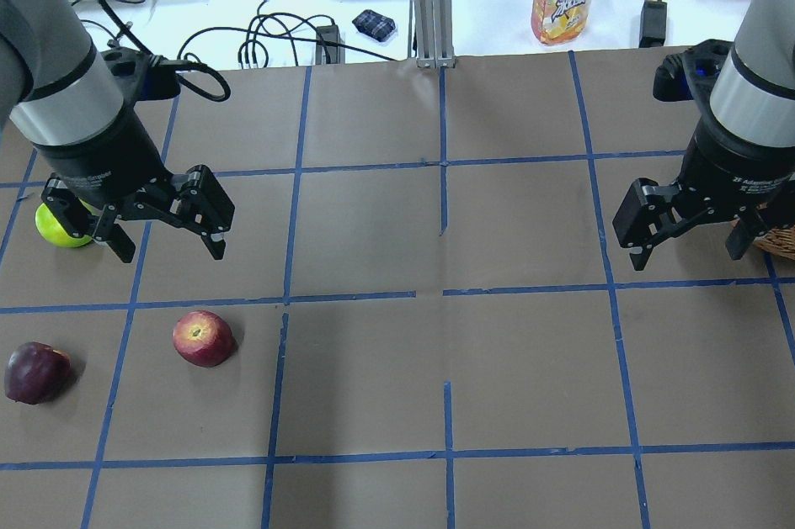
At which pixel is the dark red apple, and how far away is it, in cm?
(34, 372), 79.8 cm
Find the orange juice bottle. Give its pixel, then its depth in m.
(552, 20), 1.140 m
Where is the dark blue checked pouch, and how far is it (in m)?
(377, 26), 1.208 m
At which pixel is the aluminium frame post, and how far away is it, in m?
(432, 18), 0.975 m
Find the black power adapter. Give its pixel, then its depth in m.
(652, 20), 1.158 m
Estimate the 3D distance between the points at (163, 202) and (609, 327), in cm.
60.4
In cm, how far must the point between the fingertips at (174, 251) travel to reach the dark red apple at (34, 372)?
37.9
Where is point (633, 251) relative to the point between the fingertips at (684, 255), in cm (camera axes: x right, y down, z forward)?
-5.6, -0.2, -2.6
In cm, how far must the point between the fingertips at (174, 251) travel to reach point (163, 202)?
9.0
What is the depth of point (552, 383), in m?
0.820
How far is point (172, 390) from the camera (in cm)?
84.2
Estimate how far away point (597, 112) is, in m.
1.008
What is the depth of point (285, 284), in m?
0.904
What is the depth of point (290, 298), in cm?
90.0
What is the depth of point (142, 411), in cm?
83.3
